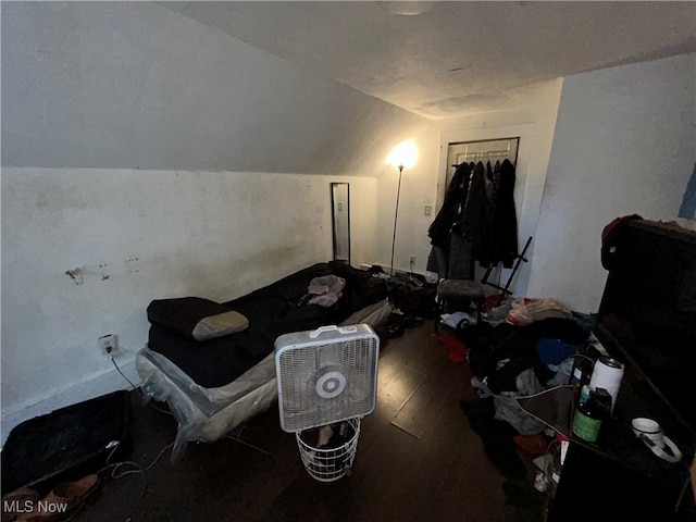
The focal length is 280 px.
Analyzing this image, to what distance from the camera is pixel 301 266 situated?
2973 millimetres

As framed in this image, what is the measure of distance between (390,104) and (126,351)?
2755mm

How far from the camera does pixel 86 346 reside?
162cm

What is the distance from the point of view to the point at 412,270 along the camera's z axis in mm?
3748

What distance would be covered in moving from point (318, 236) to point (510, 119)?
2215mm

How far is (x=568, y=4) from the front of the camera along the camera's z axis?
1074 mm

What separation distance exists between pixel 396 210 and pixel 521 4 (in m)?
2.63

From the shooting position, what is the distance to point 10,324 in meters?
1.38

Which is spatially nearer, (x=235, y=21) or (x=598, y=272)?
(x=235, y=21)

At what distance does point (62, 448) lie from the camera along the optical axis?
4.40ft

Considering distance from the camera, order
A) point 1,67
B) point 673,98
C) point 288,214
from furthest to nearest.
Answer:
point 288,214, point 673,98, point 1,67

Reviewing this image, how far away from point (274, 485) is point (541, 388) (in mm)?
1470

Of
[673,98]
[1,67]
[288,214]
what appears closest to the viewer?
[1,67]

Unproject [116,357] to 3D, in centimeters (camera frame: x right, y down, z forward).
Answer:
(-144, 60, 175)

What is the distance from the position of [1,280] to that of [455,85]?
2854 millimetres

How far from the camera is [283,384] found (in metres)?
1.08

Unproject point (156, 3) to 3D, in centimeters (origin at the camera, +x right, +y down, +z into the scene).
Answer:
(-74, -99, 109)

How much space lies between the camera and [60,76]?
1138 mm

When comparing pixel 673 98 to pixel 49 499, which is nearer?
pixel 49 499

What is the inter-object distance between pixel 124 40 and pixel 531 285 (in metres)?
2.84

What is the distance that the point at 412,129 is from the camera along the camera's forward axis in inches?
126

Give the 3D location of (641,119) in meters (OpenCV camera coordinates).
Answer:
(1.77, -0.86, 1.70)

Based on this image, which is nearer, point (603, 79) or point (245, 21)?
point (245, 21)
